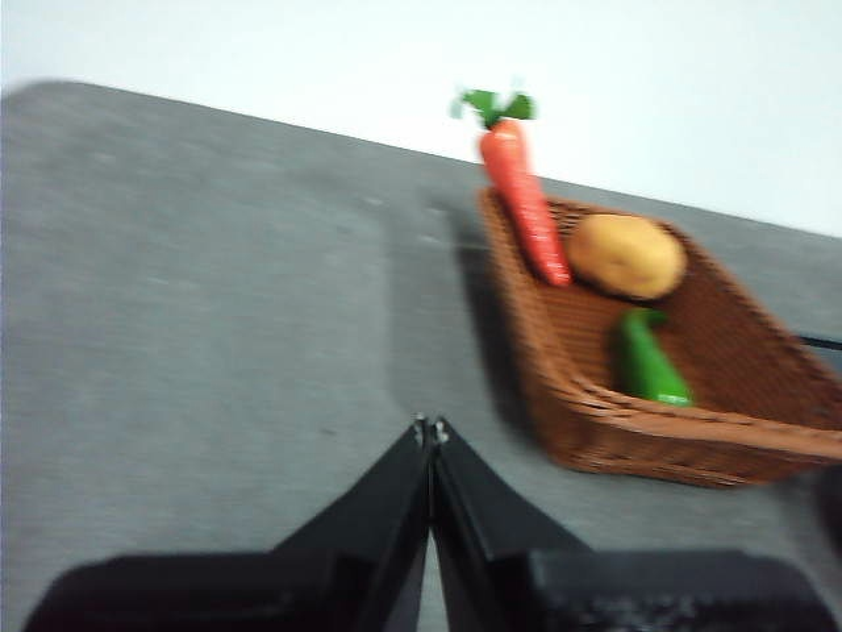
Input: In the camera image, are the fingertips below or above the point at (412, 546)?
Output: Above.
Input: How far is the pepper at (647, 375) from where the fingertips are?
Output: 25.2 cm.
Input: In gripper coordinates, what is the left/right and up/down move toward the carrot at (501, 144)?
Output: 5.5 cm right / 3.5 cm up.
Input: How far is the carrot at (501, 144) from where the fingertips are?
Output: 37.1 cm.
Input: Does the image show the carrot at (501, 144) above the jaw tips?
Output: Yes.
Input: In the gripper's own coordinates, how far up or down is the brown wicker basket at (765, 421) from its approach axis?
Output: 7.5 cm down.
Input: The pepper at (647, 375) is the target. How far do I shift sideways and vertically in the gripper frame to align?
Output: 12.7 cm right / 8.3 cm down.
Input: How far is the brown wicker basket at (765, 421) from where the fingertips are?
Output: 22.2 cm.
